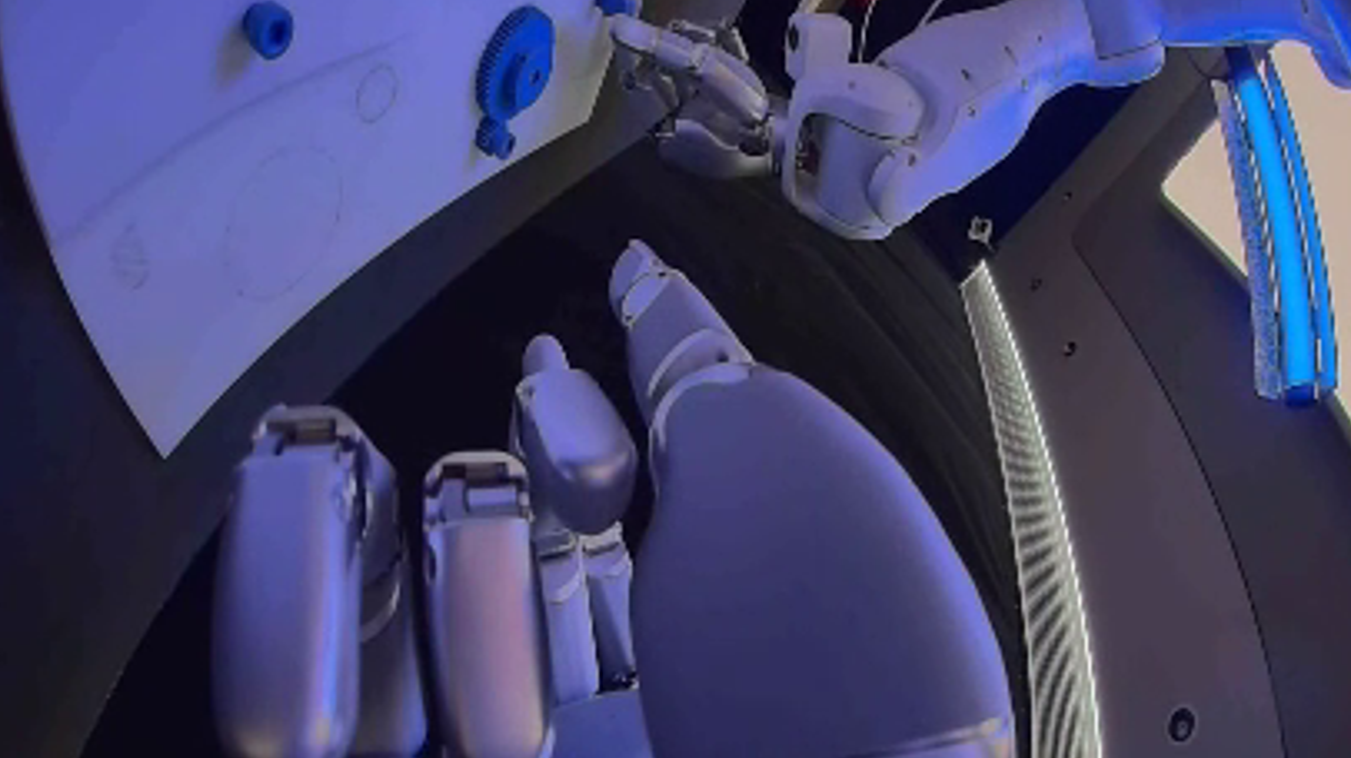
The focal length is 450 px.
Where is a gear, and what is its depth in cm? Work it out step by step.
Pixel: (510, 64)
Edge pixels: (490, 117), (542, 13)
Size in the image = sqrt((542 - 490)^2 + (117 - 13)^2) = 116 px
Physical size ≈ 5.9 cm
Distance = focal length * physical size / size in the image = 450 * 5.9 / 116 = 22.9 cm
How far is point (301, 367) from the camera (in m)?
0.215
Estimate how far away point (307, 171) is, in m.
0.143
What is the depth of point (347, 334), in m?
0.247
